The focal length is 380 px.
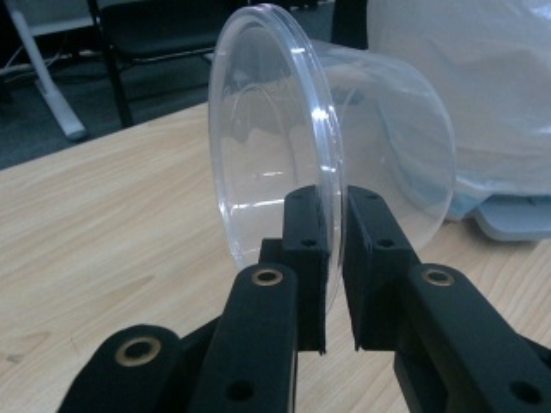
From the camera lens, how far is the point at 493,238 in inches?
11.14

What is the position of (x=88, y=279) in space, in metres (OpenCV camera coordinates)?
(-0.136, 0.053, 0.280)

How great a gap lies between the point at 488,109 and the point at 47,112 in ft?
5.628

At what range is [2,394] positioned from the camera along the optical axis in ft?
0.736

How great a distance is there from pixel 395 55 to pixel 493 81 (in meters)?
0.065

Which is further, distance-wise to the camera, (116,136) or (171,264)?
(116,136)

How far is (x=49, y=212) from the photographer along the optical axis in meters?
0.326

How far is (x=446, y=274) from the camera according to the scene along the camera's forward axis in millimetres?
72

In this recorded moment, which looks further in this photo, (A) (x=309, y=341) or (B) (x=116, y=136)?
(B) (x=116, y=136)

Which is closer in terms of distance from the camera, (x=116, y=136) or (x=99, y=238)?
(x=99, y=238)

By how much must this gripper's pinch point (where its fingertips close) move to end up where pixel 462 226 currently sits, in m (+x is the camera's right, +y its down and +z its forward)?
(0.148, 0.010, 0.206)

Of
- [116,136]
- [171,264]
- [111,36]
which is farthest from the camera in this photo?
[111,36]

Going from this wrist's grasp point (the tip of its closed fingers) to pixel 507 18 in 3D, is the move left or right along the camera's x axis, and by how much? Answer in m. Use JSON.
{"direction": "right", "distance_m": 0.101}

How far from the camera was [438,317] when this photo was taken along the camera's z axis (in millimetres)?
61

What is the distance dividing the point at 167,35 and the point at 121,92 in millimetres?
212

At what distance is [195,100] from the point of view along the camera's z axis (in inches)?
62.31

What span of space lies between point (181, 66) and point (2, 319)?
172.7 cm

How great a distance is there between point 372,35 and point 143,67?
1736 millimetres

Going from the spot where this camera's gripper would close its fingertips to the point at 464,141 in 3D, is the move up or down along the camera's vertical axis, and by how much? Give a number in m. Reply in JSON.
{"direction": "up", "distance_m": 0.052}

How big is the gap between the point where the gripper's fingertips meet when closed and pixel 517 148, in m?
0.193

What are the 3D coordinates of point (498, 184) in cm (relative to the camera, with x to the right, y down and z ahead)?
(16.6, -1.6, 26.7)

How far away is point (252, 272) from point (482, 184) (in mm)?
252

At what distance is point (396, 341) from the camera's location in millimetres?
81

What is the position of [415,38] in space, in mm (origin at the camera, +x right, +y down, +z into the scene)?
(86, -103, 224)

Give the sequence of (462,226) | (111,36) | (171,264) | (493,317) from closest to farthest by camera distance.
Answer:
1. (493,317)
2. (171,264)
3. (462,226)
4. (111,36)

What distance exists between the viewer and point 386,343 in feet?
0.271

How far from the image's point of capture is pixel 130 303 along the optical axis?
0.872ft
